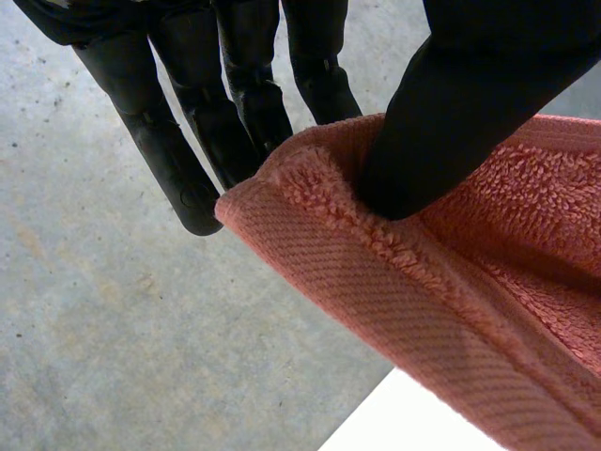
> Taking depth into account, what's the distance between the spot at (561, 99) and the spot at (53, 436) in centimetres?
Estimated: 125.1 centimetres.
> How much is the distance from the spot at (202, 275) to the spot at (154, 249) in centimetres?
9.5 centimetres
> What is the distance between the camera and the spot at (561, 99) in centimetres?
It's about 90.1 centimetres away.
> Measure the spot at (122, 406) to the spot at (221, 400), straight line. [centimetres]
Roughly 15.5 centimetres in a straight line.
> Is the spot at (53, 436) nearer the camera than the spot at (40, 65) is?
yes
